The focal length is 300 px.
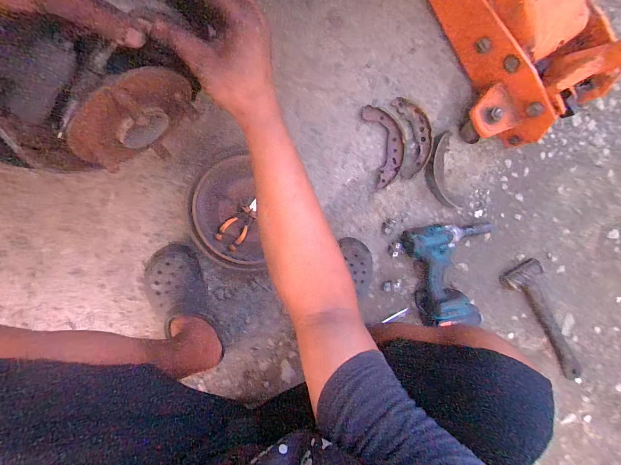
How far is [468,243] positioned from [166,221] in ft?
2.287

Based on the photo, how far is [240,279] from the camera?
0.684m

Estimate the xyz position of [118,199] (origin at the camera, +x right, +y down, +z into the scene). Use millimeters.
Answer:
(-398, -68, 615)

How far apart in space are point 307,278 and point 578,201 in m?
0.855

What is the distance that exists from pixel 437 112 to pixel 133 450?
31.73 inches

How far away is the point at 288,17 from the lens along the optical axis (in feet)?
1.994

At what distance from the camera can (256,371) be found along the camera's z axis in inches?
27.34

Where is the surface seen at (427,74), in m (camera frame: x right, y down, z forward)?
(0.272, -0.366, 0.688)

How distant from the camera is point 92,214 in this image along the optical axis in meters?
0.612

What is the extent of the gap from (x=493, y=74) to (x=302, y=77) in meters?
0.392

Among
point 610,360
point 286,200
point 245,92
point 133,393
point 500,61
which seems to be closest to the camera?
point 245,92

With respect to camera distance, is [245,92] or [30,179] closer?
[245,92]

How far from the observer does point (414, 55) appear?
2.224ft

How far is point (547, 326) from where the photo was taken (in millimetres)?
731

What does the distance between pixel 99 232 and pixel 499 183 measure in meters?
0.902

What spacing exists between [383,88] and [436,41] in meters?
0.167

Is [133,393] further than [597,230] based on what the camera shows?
No

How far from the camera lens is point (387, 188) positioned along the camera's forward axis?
67.1 cm

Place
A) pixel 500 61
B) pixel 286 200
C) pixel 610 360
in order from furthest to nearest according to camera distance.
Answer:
pixel 610 360 → pixel 500 61 → pixel 286 200

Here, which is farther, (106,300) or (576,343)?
(576,343)

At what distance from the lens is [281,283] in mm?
330

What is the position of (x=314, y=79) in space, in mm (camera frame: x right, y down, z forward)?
(9, -335, 646)

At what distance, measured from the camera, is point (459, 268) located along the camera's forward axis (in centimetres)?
72.8
